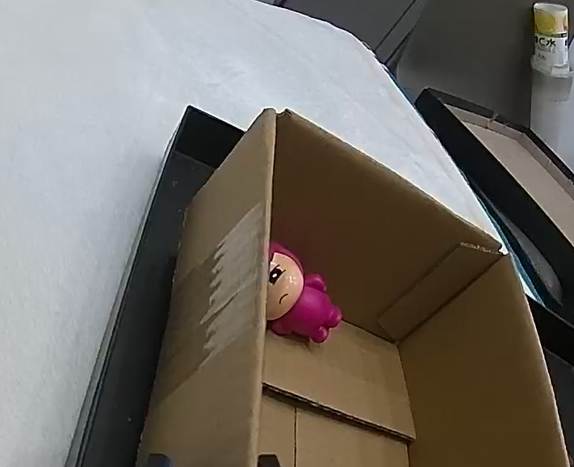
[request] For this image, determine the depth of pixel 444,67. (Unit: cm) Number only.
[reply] 90
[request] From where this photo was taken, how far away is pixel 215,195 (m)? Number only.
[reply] 0.26
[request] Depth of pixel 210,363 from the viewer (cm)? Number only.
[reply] 18
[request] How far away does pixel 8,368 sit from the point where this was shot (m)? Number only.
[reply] 0.22
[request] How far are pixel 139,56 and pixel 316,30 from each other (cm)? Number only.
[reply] 30
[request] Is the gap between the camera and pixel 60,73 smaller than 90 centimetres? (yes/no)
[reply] yes
